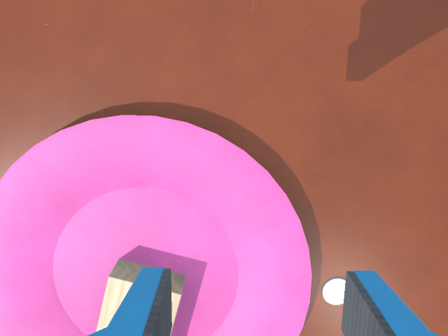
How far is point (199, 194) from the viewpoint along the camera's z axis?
243mm

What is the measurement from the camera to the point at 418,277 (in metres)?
0.261

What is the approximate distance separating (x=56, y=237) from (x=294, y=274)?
0.153m

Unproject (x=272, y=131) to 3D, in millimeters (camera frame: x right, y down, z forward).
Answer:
(30, -22, 241)

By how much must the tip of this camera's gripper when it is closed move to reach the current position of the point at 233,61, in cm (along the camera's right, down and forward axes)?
(-0.3, -9.9, 12.3)

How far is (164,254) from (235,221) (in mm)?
51

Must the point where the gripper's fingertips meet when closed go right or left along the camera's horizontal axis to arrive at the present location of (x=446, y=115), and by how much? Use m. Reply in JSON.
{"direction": "right", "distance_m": 0.125}

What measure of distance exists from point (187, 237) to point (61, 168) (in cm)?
8.7

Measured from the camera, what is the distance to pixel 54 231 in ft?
0.822

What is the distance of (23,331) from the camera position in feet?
0.849

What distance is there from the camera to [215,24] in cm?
22.8

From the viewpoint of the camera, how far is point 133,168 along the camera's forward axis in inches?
9.34

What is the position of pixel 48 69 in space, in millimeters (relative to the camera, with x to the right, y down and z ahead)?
(-105, -58, 234)

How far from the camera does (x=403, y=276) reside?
0.856 ft

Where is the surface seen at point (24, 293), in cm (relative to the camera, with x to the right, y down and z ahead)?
(-12.9, 8.1, 25.4)

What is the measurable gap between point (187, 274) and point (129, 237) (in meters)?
0.045

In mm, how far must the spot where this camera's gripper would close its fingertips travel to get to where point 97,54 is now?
181

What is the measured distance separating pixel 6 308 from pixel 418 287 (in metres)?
0.270

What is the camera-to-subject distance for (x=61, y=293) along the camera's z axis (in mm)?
261

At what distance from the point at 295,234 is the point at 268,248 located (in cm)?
2.0

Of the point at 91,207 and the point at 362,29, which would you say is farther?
the point at 91,207

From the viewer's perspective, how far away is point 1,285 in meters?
0.251
